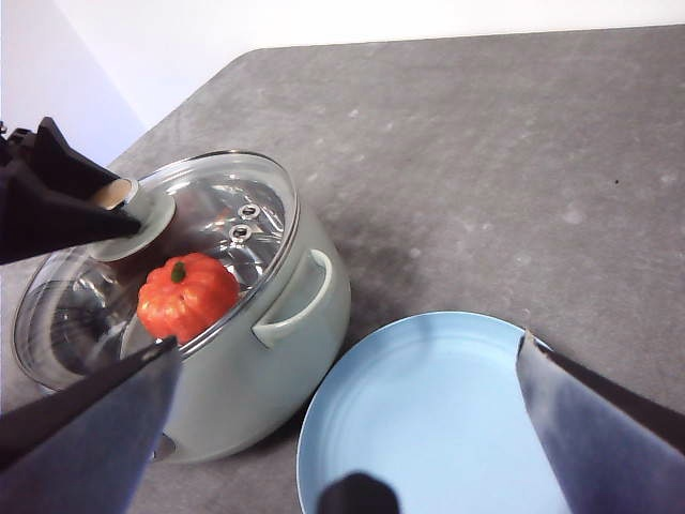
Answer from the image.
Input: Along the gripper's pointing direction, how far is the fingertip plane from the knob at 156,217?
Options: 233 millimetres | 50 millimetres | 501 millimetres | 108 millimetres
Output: 233 millimetres
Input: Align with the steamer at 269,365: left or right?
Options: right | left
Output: left
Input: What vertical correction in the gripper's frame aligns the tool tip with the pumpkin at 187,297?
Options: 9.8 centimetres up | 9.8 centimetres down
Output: 9.8 centimetres down
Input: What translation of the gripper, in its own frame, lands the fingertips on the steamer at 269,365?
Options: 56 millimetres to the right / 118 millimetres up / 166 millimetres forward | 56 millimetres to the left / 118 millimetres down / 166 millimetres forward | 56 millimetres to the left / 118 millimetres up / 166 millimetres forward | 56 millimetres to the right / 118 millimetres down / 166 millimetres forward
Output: 56 millimetres to the left / 118 millimetres down / 166 millimetres forward
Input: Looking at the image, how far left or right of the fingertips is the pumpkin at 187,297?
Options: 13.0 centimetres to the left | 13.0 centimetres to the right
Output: 13.0 centimetres to the left
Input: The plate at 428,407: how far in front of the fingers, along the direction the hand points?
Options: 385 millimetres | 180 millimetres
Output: 180 millimetres
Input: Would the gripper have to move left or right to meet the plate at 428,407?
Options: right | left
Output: right
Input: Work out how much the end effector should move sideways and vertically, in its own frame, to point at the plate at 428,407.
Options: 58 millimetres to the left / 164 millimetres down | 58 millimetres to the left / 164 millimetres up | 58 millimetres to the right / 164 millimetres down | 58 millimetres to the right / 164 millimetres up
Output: 58 millimetres to the right / 164 millimetres down
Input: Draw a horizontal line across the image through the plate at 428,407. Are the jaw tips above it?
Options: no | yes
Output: yes
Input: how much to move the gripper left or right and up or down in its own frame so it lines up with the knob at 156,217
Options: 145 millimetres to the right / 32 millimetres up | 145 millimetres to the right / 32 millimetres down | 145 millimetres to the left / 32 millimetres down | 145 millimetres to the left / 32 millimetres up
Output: 145 millimetres to the left / 32 millimetres down
